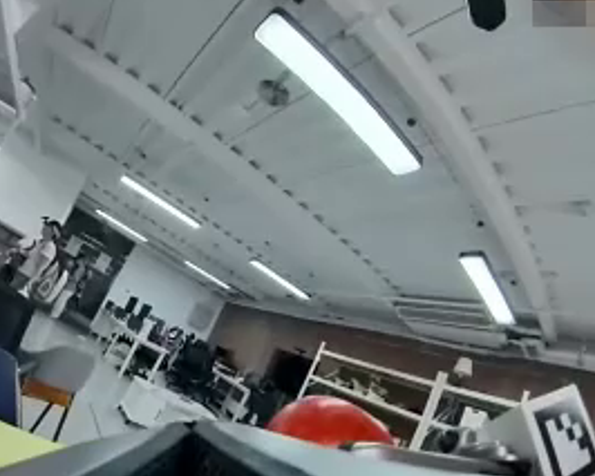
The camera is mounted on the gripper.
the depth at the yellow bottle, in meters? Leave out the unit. not in view
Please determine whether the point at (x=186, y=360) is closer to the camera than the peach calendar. peach calendar not found
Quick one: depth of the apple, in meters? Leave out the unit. 0.18
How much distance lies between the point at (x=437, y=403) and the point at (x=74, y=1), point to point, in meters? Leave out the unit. 5.27
